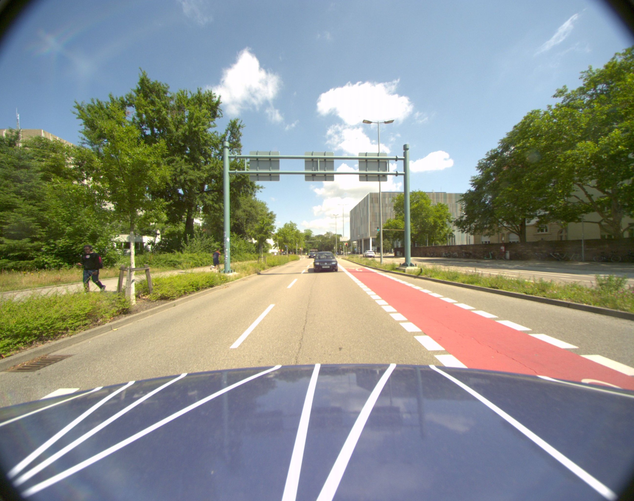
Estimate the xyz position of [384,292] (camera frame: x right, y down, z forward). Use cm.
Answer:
(248, 147, 836)

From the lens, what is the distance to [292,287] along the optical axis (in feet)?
33.7

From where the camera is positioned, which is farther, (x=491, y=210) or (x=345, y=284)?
(x=491, y=210)

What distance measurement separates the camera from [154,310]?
6.37m

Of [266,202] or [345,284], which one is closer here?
[345,284]

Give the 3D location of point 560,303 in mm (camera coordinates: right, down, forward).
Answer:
(5875, 1233, 5410)

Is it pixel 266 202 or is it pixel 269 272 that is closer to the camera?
pixel 269 272

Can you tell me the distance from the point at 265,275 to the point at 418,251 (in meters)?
42.8

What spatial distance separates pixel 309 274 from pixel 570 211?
29450mm

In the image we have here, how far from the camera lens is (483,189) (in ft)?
93.5

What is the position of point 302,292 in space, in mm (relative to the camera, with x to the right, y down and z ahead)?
(-629, 1586, 8985)

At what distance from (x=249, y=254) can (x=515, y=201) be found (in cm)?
3356

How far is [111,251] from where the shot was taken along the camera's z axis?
14081 mm

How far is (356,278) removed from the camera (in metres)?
12.2

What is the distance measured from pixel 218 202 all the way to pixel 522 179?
31387 mm

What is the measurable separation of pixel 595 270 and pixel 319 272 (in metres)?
20.3

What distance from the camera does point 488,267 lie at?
20.6 meters

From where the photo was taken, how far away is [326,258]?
62.4 ft

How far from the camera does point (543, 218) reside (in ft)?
82.1

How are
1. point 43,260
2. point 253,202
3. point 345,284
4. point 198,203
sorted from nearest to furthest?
point 345,284 < point 43,260 < point 198,203 < point 253,202

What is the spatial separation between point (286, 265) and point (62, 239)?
1750 cm

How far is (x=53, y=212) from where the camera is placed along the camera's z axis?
39.4ft

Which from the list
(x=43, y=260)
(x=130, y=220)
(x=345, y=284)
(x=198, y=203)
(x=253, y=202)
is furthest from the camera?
(x=253, y=202)
